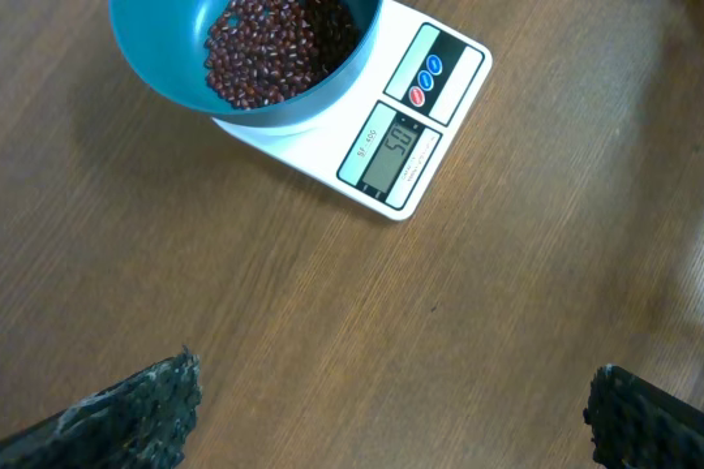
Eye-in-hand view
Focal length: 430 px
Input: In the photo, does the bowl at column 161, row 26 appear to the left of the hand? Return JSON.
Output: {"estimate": true}
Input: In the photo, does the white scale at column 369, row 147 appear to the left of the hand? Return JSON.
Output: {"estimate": true}
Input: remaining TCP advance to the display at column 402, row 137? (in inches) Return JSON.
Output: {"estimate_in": 9.7}
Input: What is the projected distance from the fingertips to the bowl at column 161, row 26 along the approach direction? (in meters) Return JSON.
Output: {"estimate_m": 0.242}
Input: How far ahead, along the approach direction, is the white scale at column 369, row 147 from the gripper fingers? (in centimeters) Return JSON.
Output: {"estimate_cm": 24.1}
